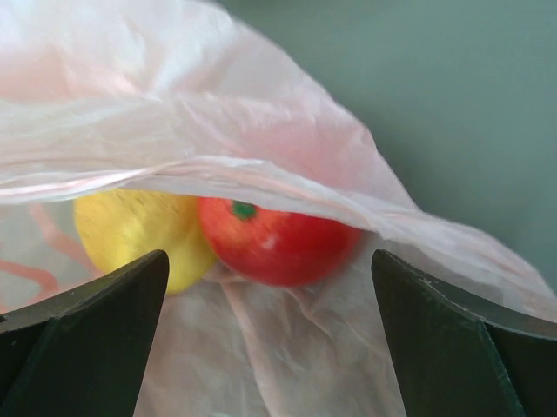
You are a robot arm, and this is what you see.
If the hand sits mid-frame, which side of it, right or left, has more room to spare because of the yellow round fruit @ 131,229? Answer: right
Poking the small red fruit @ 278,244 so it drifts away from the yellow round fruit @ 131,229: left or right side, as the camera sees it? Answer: left
